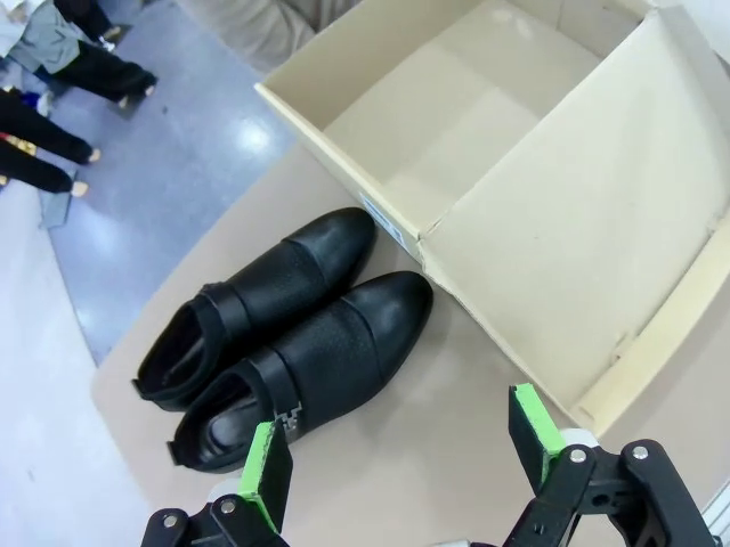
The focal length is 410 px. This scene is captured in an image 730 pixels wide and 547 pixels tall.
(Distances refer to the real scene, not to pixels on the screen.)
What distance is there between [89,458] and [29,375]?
2.401 ft

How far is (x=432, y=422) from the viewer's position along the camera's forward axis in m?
0.36

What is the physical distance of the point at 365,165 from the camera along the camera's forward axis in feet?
1.37

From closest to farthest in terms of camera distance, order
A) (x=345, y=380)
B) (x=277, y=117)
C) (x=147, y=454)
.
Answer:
(x=345, y=380), (x=147, y=454), (x=277, y=117)

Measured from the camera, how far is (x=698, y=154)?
28.9 centimetres

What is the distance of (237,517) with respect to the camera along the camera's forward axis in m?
0.09

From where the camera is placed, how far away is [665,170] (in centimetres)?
28.5

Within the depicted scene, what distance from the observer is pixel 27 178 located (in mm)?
1529

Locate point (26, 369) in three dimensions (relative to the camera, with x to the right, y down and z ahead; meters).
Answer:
(-1.943, 0.418, 1.703)

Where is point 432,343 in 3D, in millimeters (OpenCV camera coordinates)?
(55, 45, 375)

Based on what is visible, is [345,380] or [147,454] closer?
[345,380]

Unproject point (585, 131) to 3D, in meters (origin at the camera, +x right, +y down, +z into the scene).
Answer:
(0.159, -0.122, 0.264)

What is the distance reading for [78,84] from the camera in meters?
1.42

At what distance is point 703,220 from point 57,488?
8.241 feet

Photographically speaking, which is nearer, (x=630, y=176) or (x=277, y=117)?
(x=630, y=176)

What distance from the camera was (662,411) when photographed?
0.31 metres

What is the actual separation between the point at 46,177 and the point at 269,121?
4.296ft

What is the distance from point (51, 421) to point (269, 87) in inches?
84.54

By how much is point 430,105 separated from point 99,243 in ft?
6.32

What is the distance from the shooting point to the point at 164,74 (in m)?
1.81

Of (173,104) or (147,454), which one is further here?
(173,104)

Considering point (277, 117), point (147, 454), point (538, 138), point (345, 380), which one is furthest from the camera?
point (277, 117)

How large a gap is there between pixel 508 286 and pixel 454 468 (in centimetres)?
17.9
